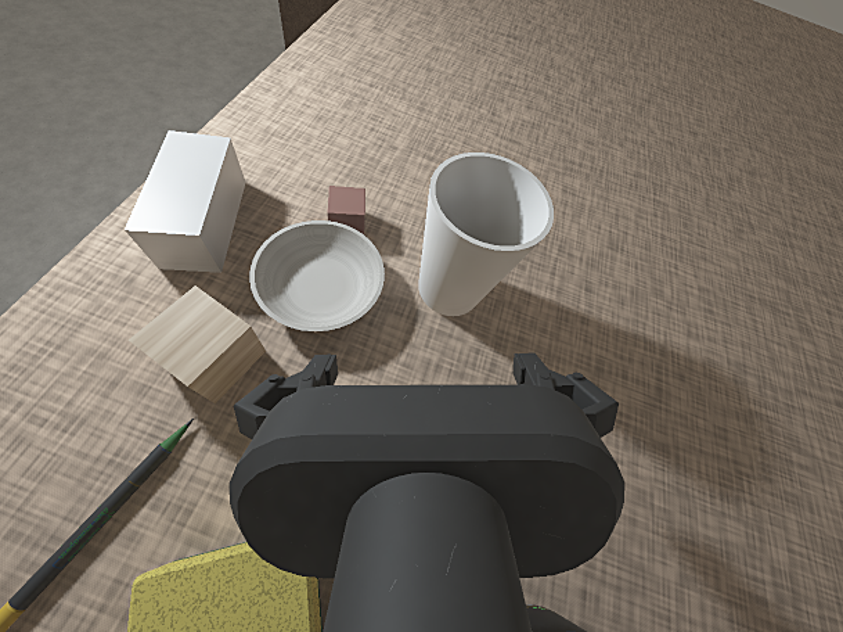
lateral gap from the gripper to the spot at pixel (629, 304): 18.1 cm right
gripper lateral delta to the block @ (348, 207): 5.9 cm left
Up/down to aim the gripper at the cup @ (486, 215) (camera frame): up
side offset from the gripper to the cube @ (201, 344): 12.3 cm left
approach-axis distance from the fingertips to the cup @ (486, 215): 9.1 cm
depth at the block @ (348, 207): 27.6 cm
the cube @ (201, 344) depth (from camera): 19.6 cm
lateral gap from the gripper to the pen @ (82, 537): 17.0 cm left
